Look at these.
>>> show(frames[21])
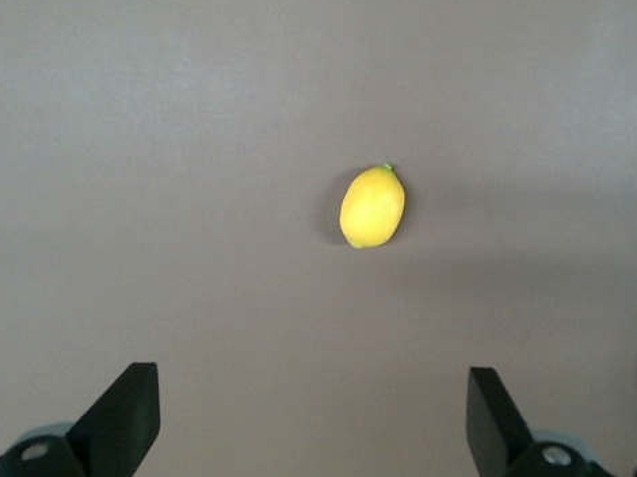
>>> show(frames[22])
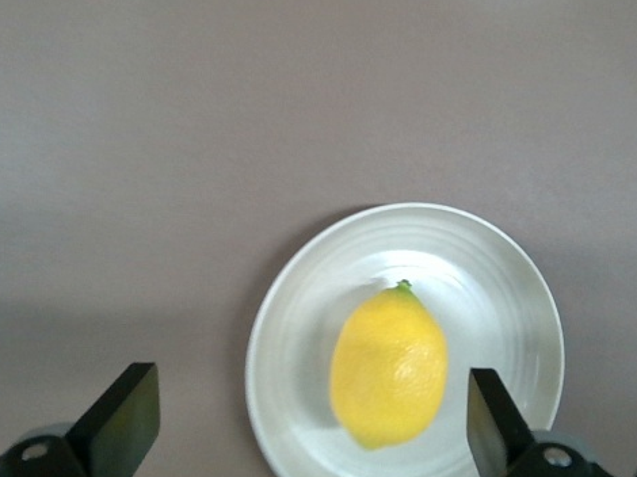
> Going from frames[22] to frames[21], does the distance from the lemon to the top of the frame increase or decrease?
decrease
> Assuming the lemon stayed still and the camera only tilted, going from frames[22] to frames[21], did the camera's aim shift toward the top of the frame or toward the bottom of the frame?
toward the bottom of the frame
